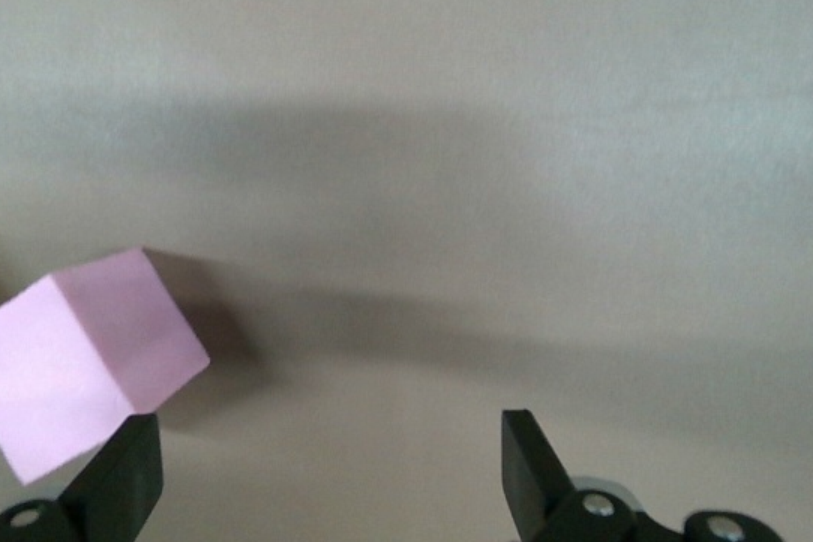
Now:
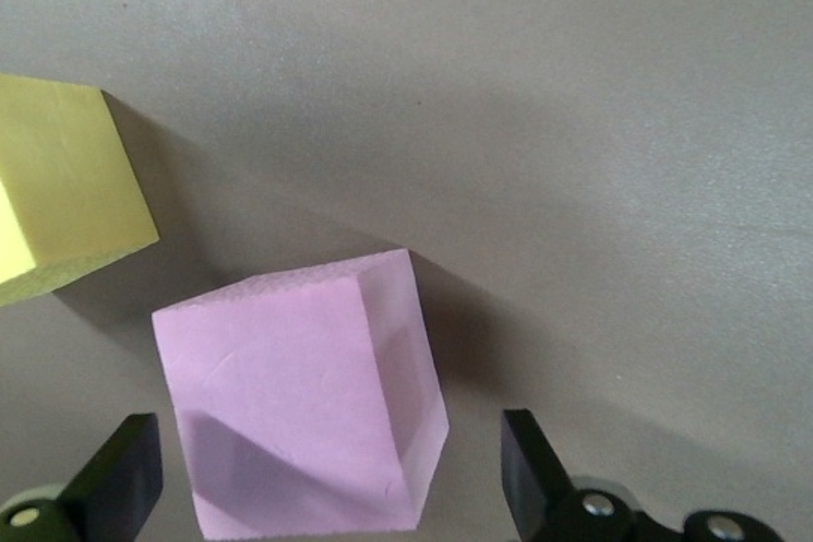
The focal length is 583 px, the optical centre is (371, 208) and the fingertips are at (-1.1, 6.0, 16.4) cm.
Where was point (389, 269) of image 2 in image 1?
[109, 264]
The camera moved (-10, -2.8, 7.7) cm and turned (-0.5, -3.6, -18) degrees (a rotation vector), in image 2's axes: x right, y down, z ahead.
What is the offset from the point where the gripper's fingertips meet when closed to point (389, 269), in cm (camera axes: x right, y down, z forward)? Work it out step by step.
Same point in image 1: (109, 264)
Lens distortion: small
Corrected for the turn = (109, 264) rotated by (0.5, 3.6, 18) degrees = (148, 182)
Shift in x = 148 - 389 = -241 px
Pixels from centre = 148 - 371 = -223 px
Depth = (focal length * move right - pixels from centre * move ahead) / shift = (583 * (-10) - (-223) * 7.7) / (-241) = (-5830 - (-1717.1)) / (-241) = -4112.9 / (-241) = 17.1 cm
Right of the camera = (x - centre x) * depth / focal length = (389 - 371) * 17.1 / 583 = 0.5 cm
Down from the camera = (y - centre y) * depth / focal length = (269 - 208) * 17.1 / 583 = 1.8 cm
From the fingertips = (right, down, depth) - fingertips = (0.5, 1.8, 17.1) - (-1.1, 6.0, 16.4) = (1.6, -4.2, 0.7) cm
Would the fingertips close on that exact spot? no
